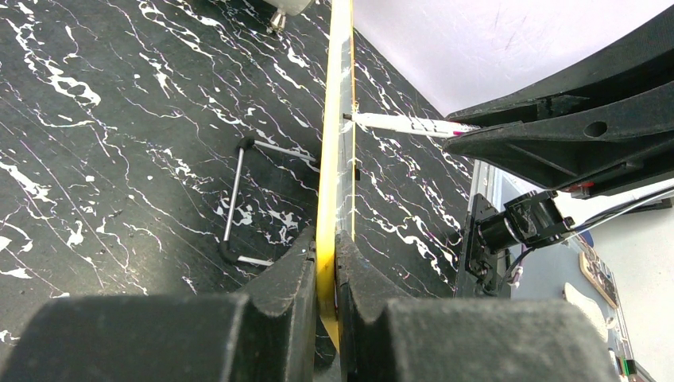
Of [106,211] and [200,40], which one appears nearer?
[106,211]

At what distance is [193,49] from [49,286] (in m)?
0.314

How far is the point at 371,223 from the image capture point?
0.482 meters

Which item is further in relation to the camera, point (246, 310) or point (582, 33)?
point (582, 33)

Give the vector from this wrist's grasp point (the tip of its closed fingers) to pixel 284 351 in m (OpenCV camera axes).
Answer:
(-0.005, 0.006, -0.097)

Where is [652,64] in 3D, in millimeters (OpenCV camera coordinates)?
(154, -62, 163)

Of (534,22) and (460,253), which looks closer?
(460,253)

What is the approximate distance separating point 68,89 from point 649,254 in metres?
1.311

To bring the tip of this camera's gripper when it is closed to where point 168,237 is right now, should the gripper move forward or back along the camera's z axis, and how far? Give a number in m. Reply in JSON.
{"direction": "forward", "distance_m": 0.167}

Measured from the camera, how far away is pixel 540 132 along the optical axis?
0.188 m

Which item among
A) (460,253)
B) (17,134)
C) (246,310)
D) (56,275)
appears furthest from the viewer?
(460,253)

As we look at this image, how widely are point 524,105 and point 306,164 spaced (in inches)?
11.80

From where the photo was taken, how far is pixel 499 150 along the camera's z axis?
213 millimetres

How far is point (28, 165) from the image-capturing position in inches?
10.95

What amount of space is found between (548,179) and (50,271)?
0.361 metres

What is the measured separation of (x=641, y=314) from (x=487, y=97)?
696 mm

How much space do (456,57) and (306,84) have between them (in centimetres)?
37.3

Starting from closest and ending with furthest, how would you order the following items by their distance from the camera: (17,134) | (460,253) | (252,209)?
(17,134) < (252,209) < (460,253)

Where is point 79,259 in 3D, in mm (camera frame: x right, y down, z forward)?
(-200, 51, 270)

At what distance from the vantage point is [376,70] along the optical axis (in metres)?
0.690

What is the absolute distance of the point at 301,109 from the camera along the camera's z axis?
50.5 centimetres

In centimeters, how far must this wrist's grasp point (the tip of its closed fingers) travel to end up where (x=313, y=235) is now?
1.9

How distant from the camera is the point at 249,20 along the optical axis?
0.529 meters

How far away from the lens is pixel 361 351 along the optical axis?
5.1cm

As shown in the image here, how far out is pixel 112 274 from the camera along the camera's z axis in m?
0.279

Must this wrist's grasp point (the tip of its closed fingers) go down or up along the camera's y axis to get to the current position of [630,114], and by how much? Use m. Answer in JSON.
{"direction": "up", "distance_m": 0.056}

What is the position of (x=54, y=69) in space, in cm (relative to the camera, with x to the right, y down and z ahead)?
(-26.5, -11.9, 32.5)
